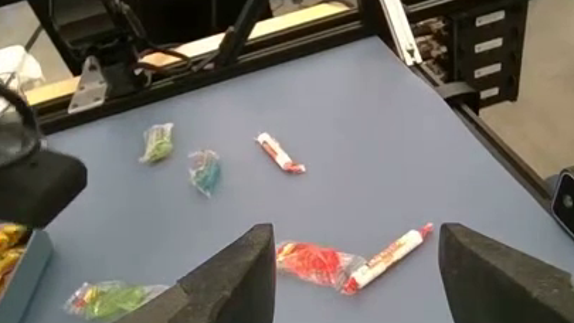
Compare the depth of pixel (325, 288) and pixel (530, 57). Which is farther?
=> pixel (530, 57)
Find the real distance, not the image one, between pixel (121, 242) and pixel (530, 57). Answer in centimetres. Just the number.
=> 212.8
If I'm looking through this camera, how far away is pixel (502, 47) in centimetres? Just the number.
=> 69.6
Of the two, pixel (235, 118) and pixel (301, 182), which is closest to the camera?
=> pixel (301, 182)
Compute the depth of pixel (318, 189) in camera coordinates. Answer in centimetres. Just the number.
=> 42.8
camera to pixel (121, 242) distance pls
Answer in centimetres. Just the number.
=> 43.5
